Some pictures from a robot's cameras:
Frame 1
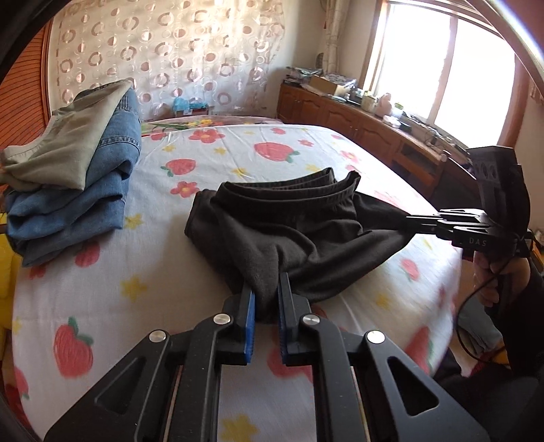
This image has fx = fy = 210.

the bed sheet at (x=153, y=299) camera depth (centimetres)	13.9
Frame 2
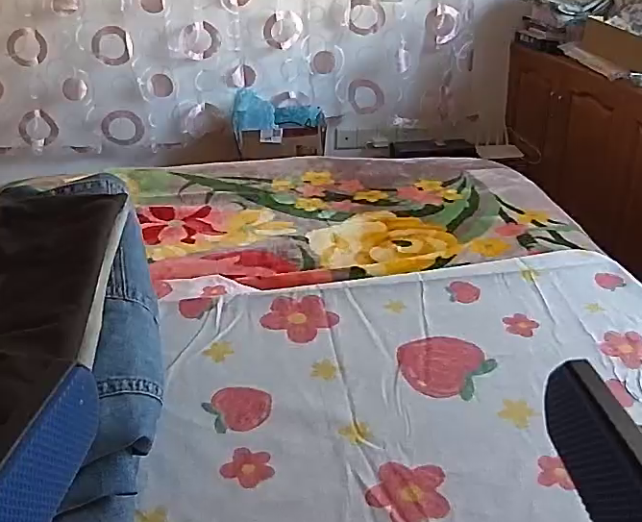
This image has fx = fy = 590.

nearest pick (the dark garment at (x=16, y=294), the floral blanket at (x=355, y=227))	dark garment
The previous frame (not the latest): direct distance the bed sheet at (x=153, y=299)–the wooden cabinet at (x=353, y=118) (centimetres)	172.4
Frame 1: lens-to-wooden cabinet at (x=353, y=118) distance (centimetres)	138.6
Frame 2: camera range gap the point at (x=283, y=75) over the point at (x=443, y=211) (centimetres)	72.5
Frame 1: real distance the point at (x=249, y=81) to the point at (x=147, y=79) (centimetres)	96.3
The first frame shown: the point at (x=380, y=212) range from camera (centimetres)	19.3
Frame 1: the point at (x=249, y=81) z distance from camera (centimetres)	168.4
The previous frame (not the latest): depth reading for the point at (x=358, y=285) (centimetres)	18.7
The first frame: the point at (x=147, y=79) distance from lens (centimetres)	124.7
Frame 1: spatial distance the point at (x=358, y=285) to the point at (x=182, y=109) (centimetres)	192.1
